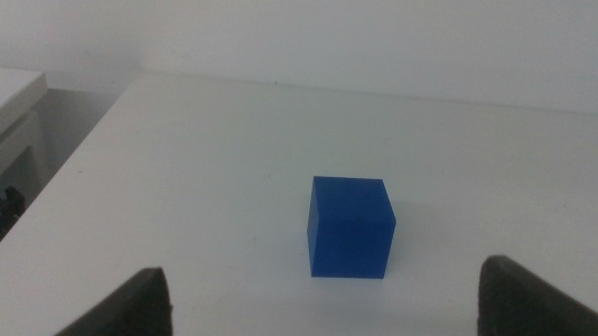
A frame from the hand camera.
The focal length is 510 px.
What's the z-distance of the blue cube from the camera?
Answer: Approximately 0.316 meters.
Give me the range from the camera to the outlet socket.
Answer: Outlet socket not found.
